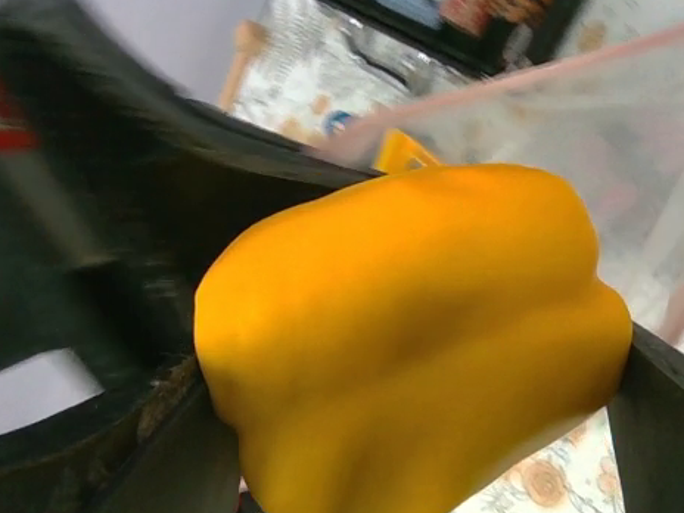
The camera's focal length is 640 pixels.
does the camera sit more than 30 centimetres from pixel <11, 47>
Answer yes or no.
No
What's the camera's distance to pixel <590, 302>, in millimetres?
114 millimetres
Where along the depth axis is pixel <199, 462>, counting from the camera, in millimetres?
109 millimetres
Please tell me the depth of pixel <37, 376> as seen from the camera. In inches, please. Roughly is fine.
32 inches
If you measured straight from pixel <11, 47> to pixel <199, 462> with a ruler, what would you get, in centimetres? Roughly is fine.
8 centimetres
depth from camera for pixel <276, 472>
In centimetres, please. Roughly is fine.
11 centimetres
